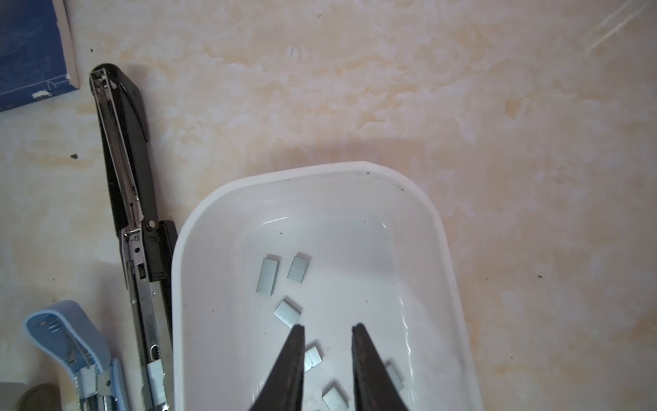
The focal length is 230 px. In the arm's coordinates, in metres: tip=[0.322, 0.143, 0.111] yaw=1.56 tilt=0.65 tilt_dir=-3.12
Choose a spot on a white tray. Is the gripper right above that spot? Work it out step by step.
White tray: pixel (320, 171)
Going straight down, the gripper lands at: (327, 293)
Gap right in the image ≈ -0.003 m
Gap up in the image ≈ 0.078 m
Image right, in the arm's axes = (cos(yaw), sin(yaw)) = (cos(1.56), sin(1.56)) = (0.011, 1.000)
Image up, in the arm's axes = (-sin(yaw), cos(yaw)) = (-1.000, 0.011)
Move = gap right × image right + gap up × image up = -0.003 × (0.011, 1.000) + 0.078 × (-1.000, 0.011) = (-0.078, -0.002) m
Target = tip + move = (0.322, 0.143) + (-0.078, -0.002) = (0.244, 0.141) m
Distance to move = √((-0.078)² + (-0.002)²) = 0.078 m
Lined up (within 0.02 m)? 0.078 ≥ 0.02, so no
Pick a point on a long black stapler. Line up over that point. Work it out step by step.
Long black stapler: pixel (132, 213)
Going straight down, the gripper lands at: (327, 293)
Gap right in the image ≈ -0.152 m
Gap up in the image ≈ 0.059 m
Image right, in the arm's axes = (cos(yaw), sin(yaw)) = (cos(1.56), sin(1.56)) = (0.011, 1.000)
Image up, in the arm's axes = (-sin(yaw), cos(yaw)) = (-1.000, 0.011)
Move = gap right × image right + gap up × image up = -0.152 × (0.011, 1.000) + 0.059 × (-1.000, 0.011) = (-0.061, -0.151) m
Target = tip + move = (0.322, 0.143) + (-0.061, -0.151) = (0.261, -0.008) m
Distance to move = √((-0.061)² + (-0.151)²) = 0.163 m
Lined up before the move (within 0.02 m)? 0.163 ≥ 0.02, so no
